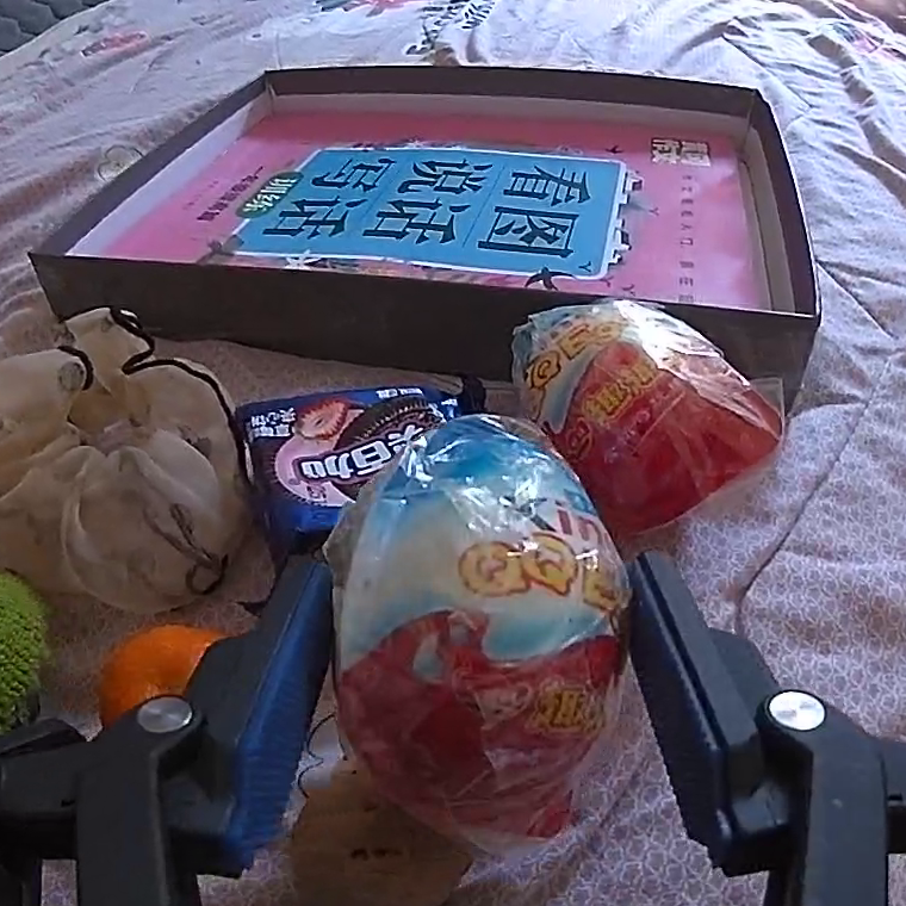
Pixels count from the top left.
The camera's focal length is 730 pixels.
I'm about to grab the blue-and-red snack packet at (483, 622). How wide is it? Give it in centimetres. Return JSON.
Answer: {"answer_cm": 4.3}
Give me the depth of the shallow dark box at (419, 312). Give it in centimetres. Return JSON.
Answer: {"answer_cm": 22.8}
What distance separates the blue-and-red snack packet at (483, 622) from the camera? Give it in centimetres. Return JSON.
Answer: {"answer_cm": 9.6}
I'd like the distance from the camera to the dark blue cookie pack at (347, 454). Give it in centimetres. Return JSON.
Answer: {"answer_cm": 17.6}
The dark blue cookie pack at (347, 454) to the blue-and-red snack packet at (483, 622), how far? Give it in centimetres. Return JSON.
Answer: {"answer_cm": 8.8}
